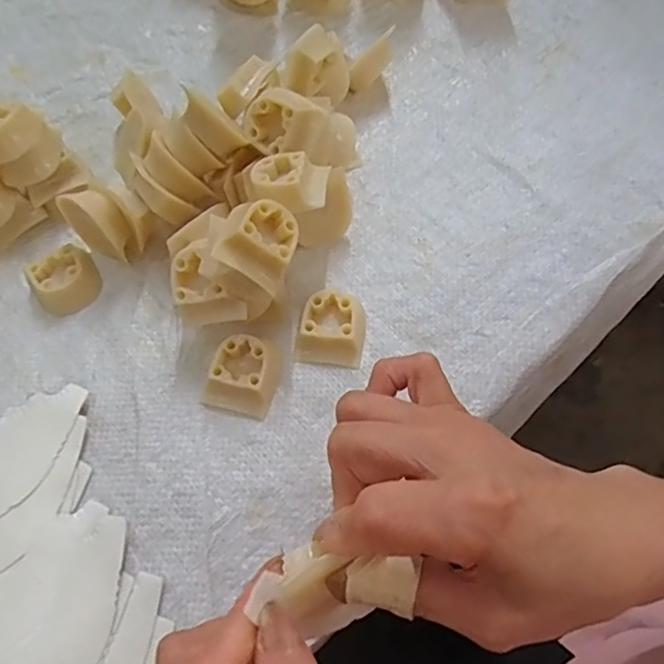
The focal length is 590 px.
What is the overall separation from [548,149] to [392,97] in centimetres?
11.3

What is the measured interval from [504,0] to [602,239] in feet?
0.709

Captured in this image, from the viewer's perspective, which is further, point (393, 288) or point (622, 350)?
point (622, 350)

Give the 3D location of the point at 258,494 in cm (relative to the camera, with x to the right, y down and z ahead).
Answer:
(-3.8, 8.5, 30.7)

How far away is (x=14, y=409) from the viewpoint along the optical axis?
32.9 cm

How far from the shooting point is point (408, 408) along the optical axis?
0.725ft

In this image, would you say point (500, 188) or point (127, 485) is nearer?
point (127, 485)

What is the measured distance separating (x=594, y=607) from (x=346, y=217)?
244mm

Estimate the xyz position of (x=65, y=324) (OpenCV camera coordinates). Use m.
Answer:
(-0.159, -0.005, 0.351)

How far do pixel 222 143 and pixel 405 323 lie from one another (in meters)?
0.147

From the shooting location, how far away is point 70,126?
41.3 centimetres

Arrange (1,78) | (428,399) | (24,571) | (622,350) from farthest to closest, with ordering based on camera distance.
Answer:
1. (622,350)
2. (1,78)
3. (24,571)
4. (428,399)

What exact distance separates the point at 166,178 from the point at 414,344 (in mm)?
170

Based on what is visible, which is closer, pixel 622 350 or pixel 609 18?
pixel 609 18

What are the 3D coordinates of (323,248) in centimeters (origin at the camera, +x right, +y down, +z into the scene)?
(-0.5, -5.2, 36.5)

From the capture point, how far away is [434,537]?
17.2cm

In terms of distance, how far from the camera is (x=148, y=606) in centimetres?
28.4

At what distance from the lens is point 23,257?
36.9 cm

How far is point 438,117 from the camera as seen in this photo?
1.323ft

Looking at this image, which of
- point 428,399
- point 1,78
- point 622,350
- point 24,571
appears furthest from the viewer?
point 622,350

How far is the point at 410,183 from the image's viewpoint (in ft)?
1.260

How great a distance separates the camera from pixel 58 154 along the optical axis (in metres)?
0.362

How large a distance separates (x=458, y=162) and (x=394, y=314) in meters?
0.120
